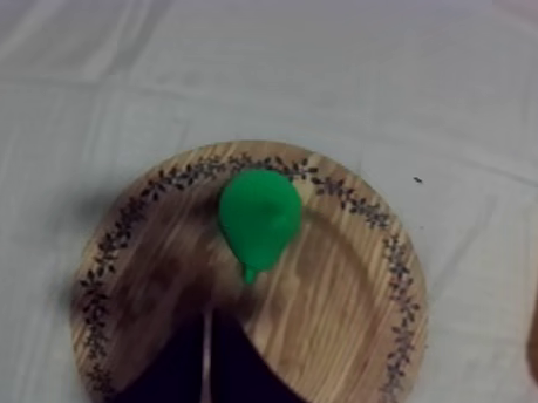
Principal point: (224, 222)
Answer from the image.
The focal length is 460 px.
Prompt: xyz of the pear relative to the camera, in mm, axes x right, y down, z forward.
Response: (26, -4, 333)

